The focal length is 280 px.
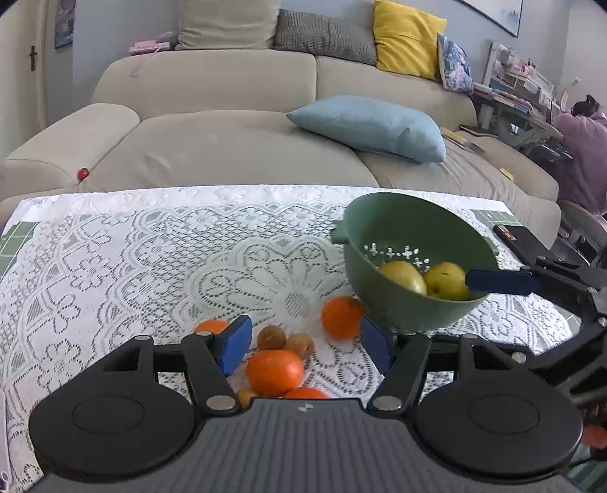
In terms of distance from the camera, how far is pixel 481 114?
4.372 feet

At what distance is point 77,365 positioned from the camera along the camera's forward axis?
0.195 meters

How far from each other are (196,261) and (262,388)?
7.69 inches

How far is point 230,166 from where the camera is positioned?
562 millimetres

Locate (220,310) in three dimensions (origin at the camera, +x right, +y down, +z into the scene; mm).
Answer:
(-89, 60, 284)

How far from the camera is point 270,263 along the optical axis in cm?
35.0

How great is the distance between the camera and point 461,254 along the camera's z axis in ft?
1.144

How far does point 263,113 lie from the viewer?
913mm

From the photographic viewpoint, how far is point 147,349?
0.265 feet

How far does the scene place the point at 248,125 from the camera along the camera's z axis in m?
0.753

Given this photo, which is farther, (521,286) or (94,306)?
(94,306)

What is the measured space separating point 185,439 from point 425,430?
4.9 centimetres

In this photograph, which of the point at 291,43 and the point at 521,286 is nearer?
the point at 521,286

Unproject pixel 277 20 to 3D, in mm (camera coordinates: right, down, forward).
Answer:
(-125, -1044, 945)

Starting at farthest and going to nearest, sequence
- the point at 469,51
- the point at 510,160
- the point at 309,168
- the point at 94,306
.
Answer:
the point at 469,51 → the point at 510,160 → the point at 309,168 → the point at 94,306

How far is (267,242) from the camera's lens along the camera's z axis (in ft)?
1.255

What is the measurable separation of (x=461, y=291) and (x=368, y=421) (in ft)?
0.915

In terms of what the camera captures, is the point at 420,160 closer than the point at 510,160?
Yes

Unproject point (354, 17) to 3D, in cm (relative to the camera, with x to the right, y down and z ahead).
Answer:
(24.7, -116.8, 102.4)

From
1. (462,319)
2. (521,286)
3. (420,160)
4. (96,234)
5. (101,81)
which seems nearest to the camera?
(521,286)

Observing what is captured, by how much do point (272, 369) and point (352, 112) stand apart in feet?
2.335

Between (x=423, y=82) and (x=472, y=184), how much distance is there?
2.600ft

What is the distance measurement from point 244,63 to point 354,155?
2.226 ft
